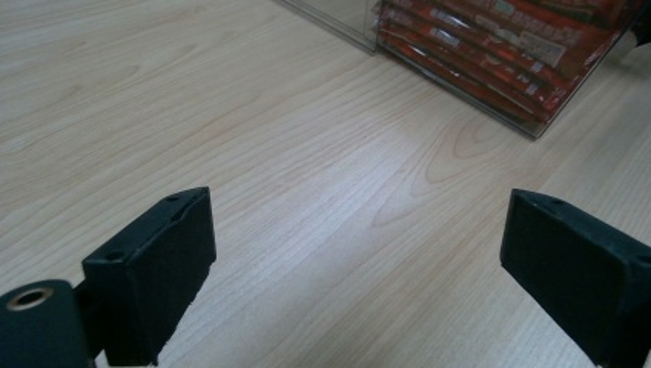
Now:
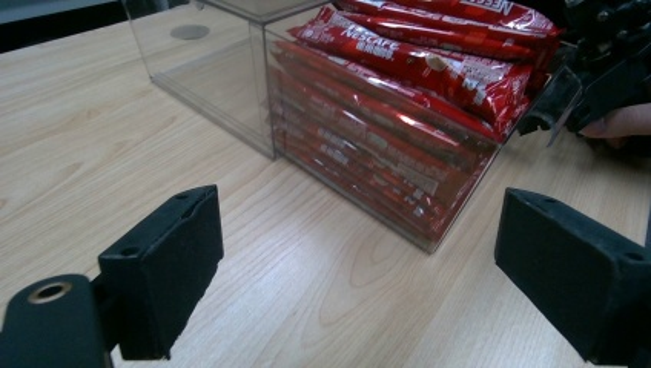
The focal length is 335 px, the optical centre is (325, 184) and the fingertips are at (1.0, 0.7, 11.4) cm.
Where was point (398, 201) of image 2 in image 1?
[509, 81]
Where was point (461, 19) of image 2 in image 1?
out of view
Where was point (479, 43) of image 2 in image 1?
out of view
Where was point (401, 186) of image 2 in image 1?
[517, 61]
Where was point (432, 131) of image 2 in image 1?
out of view
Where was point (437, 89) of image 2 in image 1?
out of view
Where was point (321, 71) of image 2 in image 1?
out of view
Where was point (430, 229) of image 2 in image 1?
[541, 108]
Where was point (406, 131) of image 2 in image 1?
out of view
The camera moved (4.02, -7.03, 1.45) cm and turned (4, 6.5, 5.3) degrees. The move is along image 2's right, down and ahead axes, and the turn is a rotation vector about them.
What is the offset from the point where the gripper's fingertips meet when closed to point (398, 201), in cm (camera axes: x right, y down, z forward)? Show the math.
Match in image 1: (509, 81)
Lens distortion: small
Corrected for the turn = (509, 81) rotated by (-4, -6.5, -5.3) degrees = (451, 97)
Disparity in y = 97 - 201 = -104 px
Pixels from centre = 97 - 184 = -87 px
Depth = (focal length * move down - pixels from centre * move ahead) / disparity = (335 * (-7.03) - (-87) * 1.45) / (-104) = (-2355.05 - (-126.15)) / (-104) = -2228.9 / (-104) = 21.4 cm
Right of the camera = (x - centre x) * depth / focal length = (398 - 325) * 21.4 / 335 = 4.7 cm
Down from the camera = (y - centre y) * depth / focal length = (201 - 184) * 21.4 / 335 = 1.1 cm
From the fingertips = (right, down, depth) - fingertips = (4.7, 1.1, 21.4) - (1.0, 0.7, 11.4) = (3.7, 0.4, 10.0) cm
Between the fingers? no
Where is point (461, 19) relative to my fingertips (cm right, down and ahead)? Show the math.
Match in image 1: out of view, so can't triangulate
Depth by eye ≈ 21.7 cm
Right of the camera = (x - centre x) * depth / focal length = (461 - 325) * 21.7 / 335 = 8.8 cm
Down from the camera = (y - centre y) * depth / focal length = (19 - 184) * 21.7 / 335 = -10.7 cm
From the fingertips = (right, down, depth) - fingertips = (8.8, -10.7, 21.7) - (1.0, 0.7, 11.4) = (7.8, -11.4, 10.3) cm
Between the fingers? no
